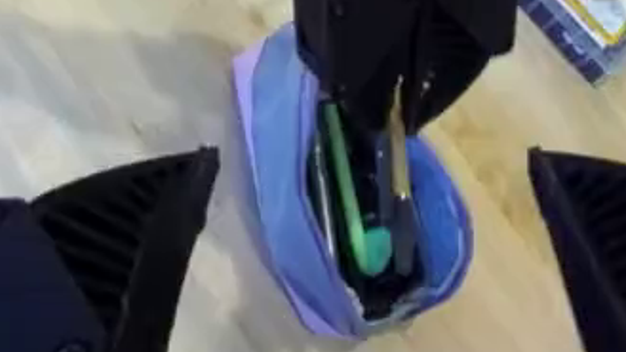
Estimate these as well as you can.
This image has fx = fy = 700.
Looking at this photo, is the point at <189, 134> farther from the camera than the point at <8, 341>? Yes
Looking at this photo, is the point at <539, 39> farther from the camera than the point at <198, 309>? Yes
Looking at this photo, is the point at <398, 187> farther from the camera than the point at <548, 117>? No
I'd like to know the distance between the point at <548, 117> and the point at <25, 341>. 564 mm
What's the distance to the point at <25, 341> from the camera position? 118 mm
In three-dimensional space, how far apart are the point at <539, 39> and the point at <8, 341>? 601 mm
Please compute the straight-line distance between the point at <398, 187> and the point at <189, 134>. 216 mm
